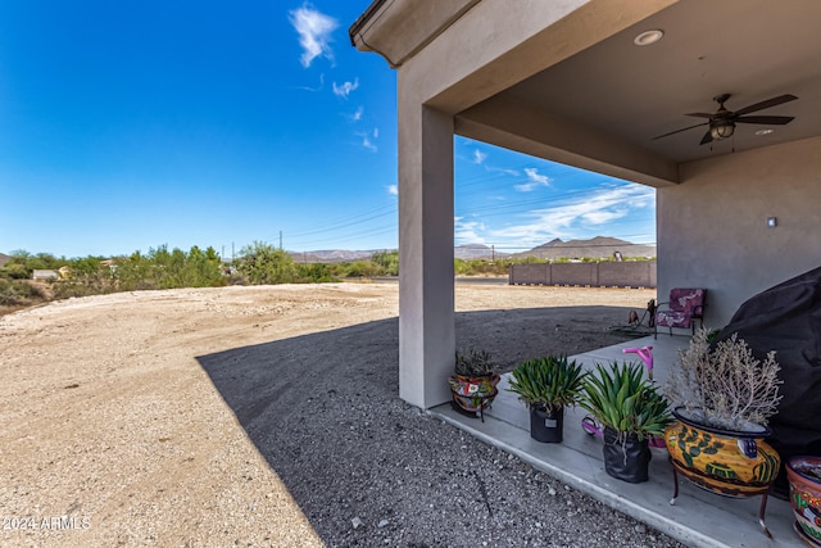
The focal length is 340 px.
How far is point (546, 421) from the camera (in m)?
2.012
